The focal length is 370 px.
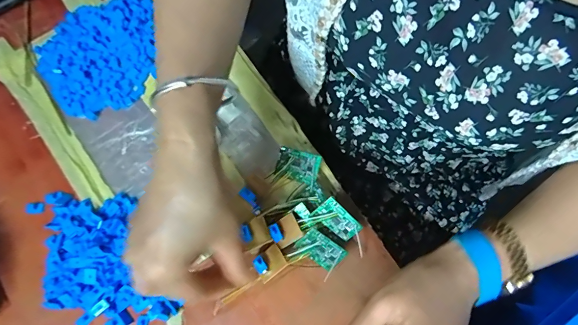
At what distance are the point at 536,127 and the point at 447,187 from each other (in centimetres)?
22.0

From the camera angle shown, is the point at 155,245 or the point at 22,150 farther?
the point at 22,150

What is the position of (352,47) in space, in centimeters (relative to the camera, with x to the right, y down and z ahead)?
(4.5, -7.9, 25.6)

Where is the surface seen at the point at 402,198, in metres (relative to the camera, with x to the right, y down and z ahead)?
(0.140, 0.044, 0.433)

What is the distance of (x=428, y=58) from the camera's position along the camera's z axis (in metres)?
0.226

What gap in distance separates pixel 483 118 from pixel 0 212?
462 millimetres

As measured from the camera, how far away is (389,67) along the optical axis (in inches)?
9.75

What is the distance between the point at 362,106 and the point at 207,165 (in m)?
0.188

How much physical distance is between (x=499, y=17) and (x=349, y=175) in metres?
0.276

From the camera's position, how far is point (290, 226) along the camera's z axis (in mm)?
340

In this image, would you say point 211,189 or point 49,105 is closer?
point 211,189

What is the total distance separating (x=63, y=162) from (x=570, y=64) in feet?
1.473

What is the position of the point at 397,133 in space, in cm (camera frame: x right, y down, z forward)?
(11.3, -3.0, 37.0)

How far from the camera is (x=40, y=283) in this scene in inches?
15.13

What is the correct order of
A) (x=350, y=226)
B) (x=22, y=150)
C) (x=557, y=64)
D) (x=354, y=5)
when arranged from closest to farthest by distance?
(x=557, y=64)
(x=354, y=5)
(x=350, y=226)
(x=22, y=150)

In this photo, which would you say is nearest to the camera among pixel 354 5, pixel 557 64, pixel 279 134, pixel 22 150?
pixel 557 64

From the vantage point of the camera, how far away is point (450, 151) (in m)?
0.370

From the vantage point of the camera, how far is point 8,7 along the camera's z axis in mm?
477

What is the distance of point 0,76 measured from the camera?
18.20 inches

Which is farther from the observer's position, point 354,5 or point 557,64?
point 354,5

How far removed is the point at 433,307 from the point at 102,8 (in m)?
0.451

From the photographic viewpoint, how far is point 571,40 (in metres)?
0.181

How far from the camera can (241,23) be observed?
1.103ft
